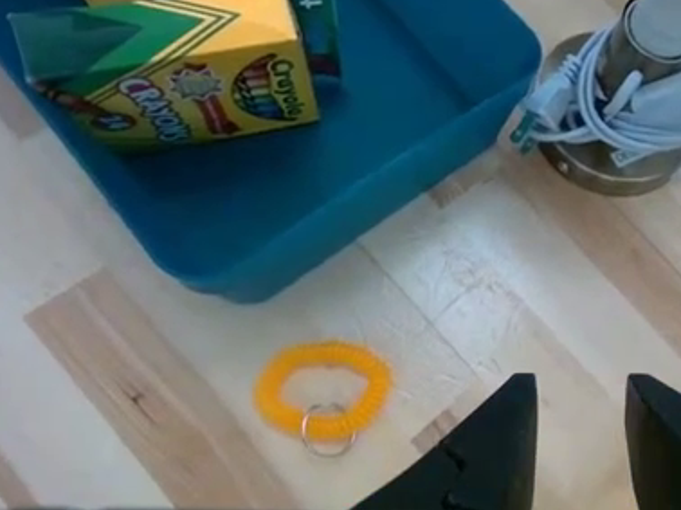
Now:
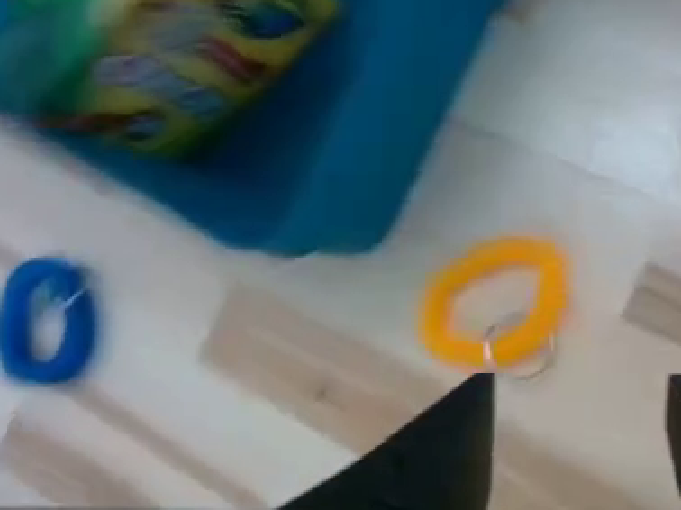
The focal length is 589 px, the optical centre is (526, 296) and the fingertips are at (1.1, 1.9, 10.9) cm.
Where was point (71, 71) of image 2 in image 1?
[98, 72]
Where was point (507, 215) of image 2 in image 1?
[365, 329]
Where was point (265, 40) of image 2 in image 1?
[250, 115]
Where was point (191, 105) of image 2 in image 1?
[161, 126]
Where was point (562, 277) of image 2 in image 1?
[384, 393]
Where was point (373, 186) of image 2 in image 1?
[284, 267]
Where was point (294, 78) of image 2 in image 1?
[250, 145]
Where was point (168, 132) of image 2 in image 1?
[127, 133]
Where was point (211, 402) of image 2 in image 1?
[14, 361]
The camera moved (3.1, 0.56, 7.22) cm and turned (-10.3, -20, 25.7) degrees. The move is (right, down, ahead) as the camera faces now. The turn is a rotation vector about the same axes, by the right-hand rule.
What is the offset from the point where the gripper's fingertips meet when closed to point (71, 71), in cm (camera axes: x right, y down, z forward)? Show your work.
Match in image 1: (98, 72)
Lens distortion: small
Corrected for the turn = (98, 72) rotated by (10.3, 20, -25.7) degrees = (274, 144)
Disparity in x = 274 - 71 = 203 px
Pixels from centre = 274 - 526 = -252 px
Depth = (focal length · move right - pixels from centre · move ahead) / disparity = (589 · 3.1 - (-252) · 7.22) / 203 = (1825.9 - (-1819.44)) / 203 = 3645.34 / 203 = 18.0 cm
Right of the camera ≈ -14.1 cm
Down from the camera ≈ -7.0 cm
From the fingertips = (right, down, depth) - fingertips = (-14.1, -7.0, 18.0) - (1.1, 1.9, 10.9) = (-15.2, -8.9, 7.1) cm
Between the fingers? no
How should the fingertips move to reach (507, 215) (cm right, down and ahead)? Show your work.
Match in image 1: (365, 329)
Lens distortion: small
Corrected for the turn = (365, 329) rotated by (10.3, 20, -25.7) degrees = (574, 245)
Disparity in x = 574 - 507 = 67 px
Pixels from centre = 574 - 526 = 48 px
Depth = (focal length · move right - pixels from centre · move ahead) / disparity = (589 · 3.1 - 48 · 7.22) / 67 = (1825.9 - 346.56) / 67 = 1479.34 / 67 = 22.1 cm
Right of the camera = (x - centre x) · depth / focal length = (507 - 526) · 22.1 / 589 = -0.7 cm
Down from the camera = (y - centre y) · depth / focal length = (215 - 296) · 22.1 / 589 = -3.0 cm
From the fingertips = (right, down, depth) - fingertips = (-0.7, -3.0, 22.1) - (1.1, 1.9, 10.9) = (-1.8, -4.9, 11.2) cm
Between the fingers? no
